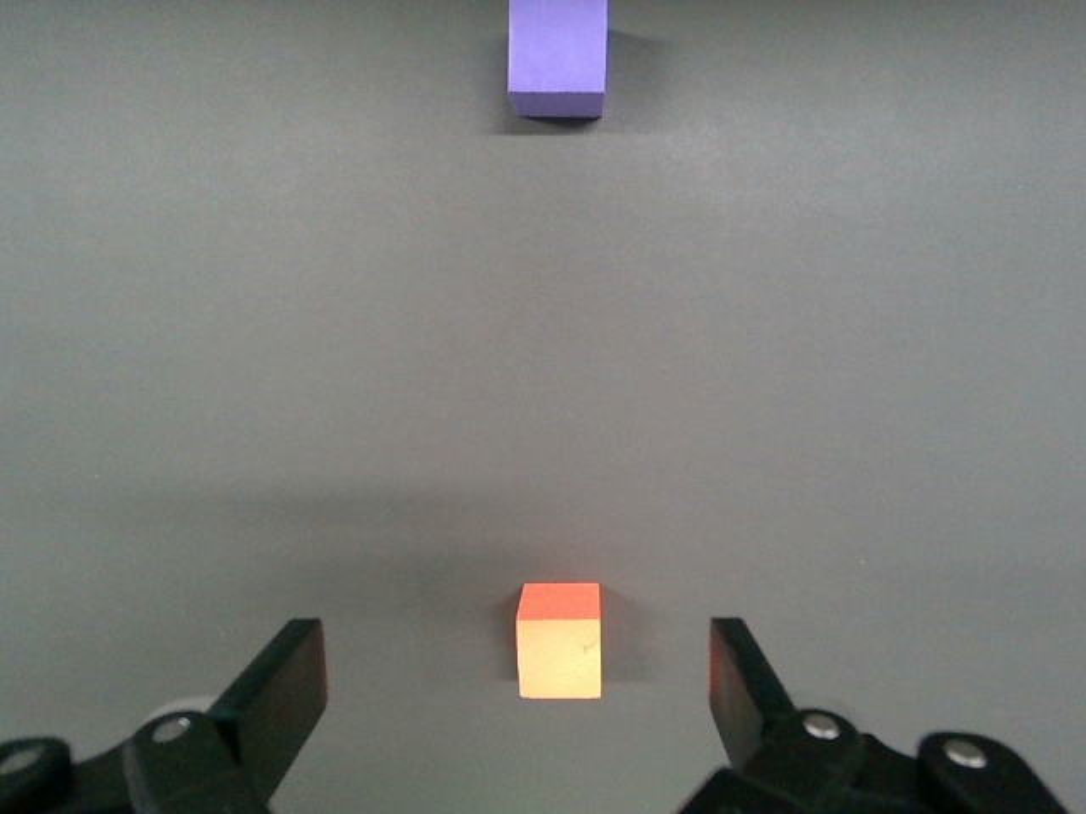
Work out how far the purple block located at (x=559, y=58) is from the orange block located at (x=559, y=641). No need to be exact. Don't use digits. Thirty-nine centimetres
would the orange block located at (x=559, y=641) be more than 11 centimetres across No
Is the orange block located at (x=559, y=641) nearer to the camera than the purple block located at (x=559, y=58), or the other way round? The purple block
